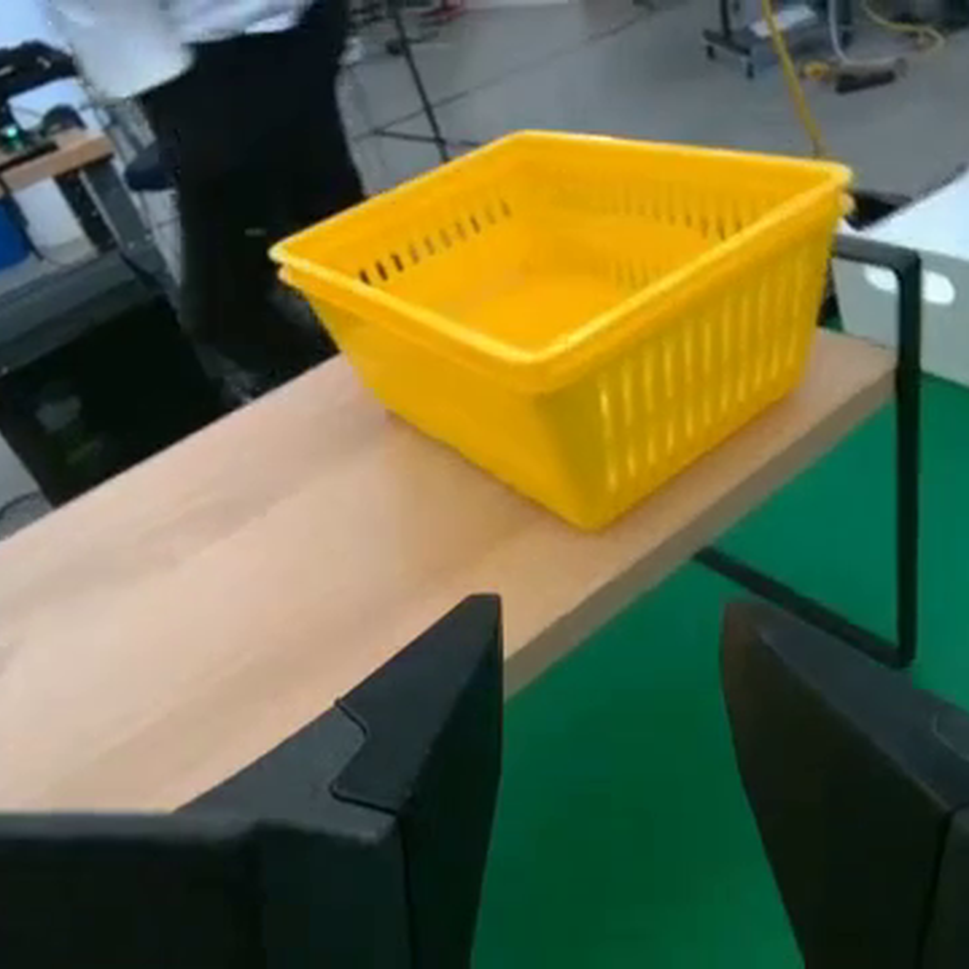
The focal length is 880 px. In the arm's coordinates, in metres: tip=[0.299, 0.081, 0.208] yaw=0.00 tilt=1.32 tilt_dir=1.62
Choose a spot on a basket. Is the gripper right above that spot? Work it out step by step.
Basket: pixel (563, 294)
Spot straight below the gripper: (674, 943)
Offset right in the picture ~ -0.010 m
Offset up in the picture ~ 0.239 m
Picture right, in the arm's axes = (cos(yaw), sin(yaw)) = (cos(0.00), sin(0.00)) = (1.000, 0.000)
Picture up, in the arm's axes = (-sin(yaw), cos(yaw)) = (0.000, 1.000)
Move = offset right * picture right + offset up * picture up = -0.010 * (1.000, 0.000) + 0.239 * (0.000, 1.000) = (-0.010, 0.239) m
Target = tip + move = (0.299, 0.081) + (-0.010, 0.239) = (0.289, 0.320) m
Distance to move = sqrt((-0.010)**2 + 0.239**2) = 0.239 m
Lined up (within 0.02 m)? 0.239 >= 0.02, so no
